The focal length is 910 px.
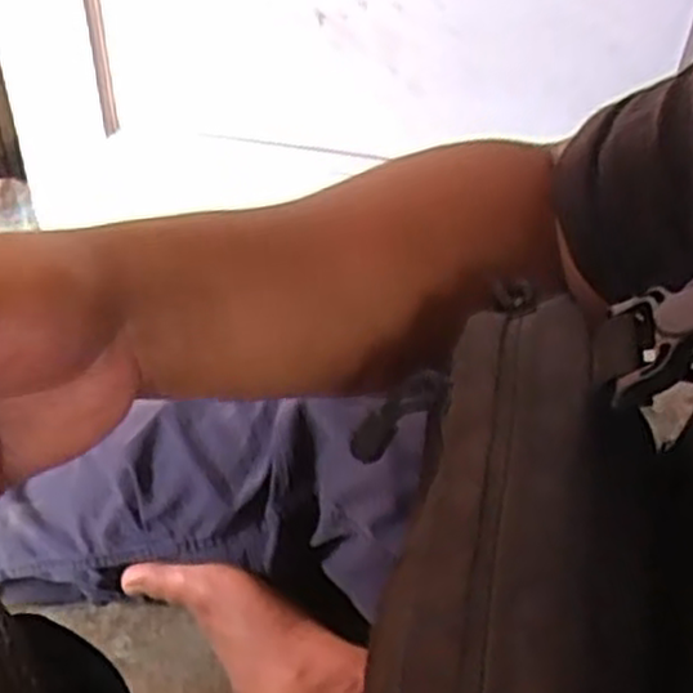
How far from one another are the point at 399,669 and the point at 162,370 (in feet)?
0.461

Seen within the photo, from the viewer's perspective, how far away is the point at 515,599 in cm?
23.8

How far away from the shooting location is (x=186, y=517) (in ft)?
1.964

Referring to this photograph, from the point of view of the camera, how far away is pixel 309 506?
611 millimetres

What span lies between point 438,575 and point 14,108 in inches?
34.01

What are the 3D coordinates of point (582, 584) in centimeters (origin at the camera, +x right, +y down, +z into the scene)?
(6.4, 6.6, 24.8)

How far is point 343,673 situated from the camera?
561 millimetres

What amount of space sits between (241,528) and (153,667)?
139 mm

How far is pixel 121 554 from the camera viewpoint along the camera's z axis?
60.4 centimetres

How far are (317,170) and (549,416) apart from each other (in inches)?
25.68

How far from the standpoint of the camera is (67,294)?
28.0 centimetres

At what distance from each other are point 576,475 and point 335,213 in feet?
0.524

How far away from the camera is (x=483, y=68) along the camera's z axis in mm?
809

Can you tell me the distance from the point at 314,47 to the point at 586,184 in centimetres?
50.6

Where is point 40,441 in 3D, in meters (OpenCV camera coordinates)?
(-0.106, 0.033, 0.308)

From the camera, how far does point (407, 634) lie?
23.9 cm

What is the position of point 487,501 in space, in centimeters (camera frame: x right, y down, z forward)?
(4.0, 4.5, 25.8)

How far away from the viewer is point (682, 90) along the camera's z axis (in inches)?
13.52
